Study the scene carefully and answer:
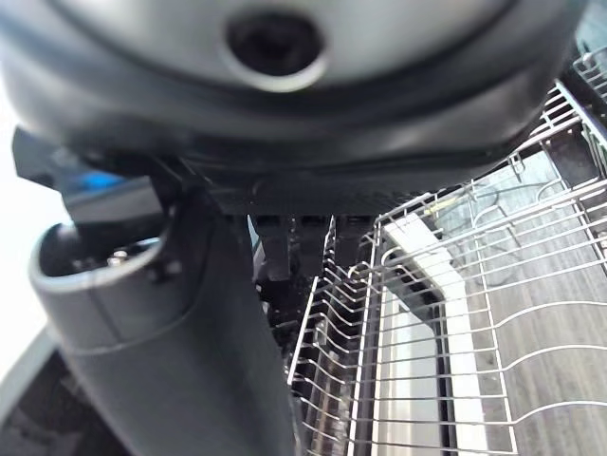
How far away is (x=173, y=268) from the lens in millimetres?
51

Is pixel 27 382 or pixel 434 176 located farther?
pixel 27 382

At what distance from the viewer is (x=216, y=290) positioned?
6.1cm

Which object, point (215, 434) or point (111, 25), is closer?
point (111, 25)

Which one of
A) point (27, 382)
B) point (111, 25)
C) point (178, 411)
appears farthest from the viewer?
point (27, 382)

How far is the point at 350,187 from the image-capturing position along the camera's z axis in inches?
2.80

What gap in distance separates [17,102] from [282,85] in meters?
0.043

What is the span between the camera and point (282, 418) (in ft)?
0.275

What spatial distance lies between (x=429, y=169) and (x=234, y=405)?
7.0 cm

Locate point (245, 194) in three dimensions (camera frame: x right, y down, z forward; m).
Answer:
(-0.015, -0.011, 0.074)

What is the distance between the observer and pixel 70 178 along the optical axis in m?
0.052

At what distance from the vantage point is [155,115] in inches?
1.93

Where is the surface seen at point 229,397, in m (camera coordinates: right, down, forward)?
(-0.017, 0.036, 0.065)

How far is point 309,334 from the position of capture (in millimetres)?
379

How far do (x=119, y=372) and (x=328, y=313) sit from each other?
14.31 inches

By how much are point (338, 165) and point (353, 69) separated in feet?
0.061

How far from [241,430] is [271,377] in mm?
14

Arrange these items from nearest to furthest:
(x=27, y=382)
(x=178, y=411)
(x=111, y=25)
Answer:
(x=111, y=25), (x=178, y=411), (x=27, y=382)

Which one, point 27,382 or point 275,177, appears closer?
point 275,177

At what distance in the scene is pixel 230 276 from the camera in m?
0.066

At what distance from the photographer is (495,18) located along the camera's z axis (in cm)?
4.0

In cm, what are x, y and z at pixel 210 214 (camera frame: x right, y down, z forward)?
(-2.0, -0.5, 6.3)
